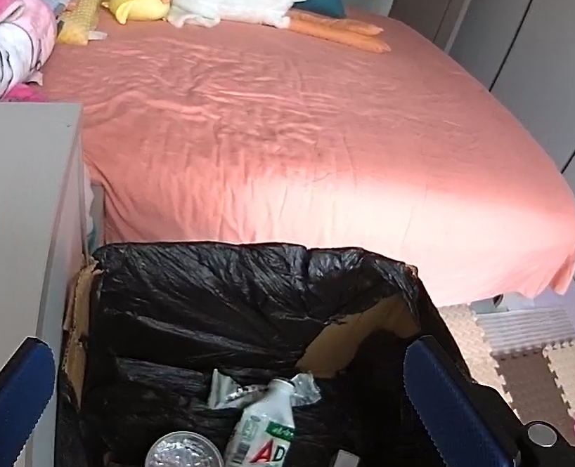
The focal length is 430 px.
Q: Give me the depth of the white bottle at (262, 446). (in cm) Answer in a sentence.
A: From where the picture was taken, the white bottle at (262, 446) is about 42.8 cm away.
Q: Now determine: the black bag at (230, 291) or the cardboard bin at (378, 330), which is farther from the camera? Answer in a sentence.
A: From the camera's viewpoint, the farther of the black bag at (230, 291) and the cardboard bin at (378, 330) is the cardboard bin.
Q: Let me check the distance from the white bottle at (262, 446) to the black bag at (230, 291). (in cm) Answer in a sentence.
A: The distance of the white bottle at (262, 446) from the black bag at (230, 291) is about 17.9 cm.
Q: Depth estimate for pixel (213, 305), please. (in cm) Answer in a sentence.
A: The camera sees pixel (213, 305) at a depth of 41.0 cm.
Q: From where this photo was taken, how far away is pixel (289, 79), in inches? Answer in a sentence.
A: Relative to the camera, pixel (289, 79) sits at a depth of 45.9 in.
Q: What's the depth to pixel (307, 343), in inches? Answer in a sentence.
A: In this image, the depth of pixel (307, 343) is roughly 19.6 in.
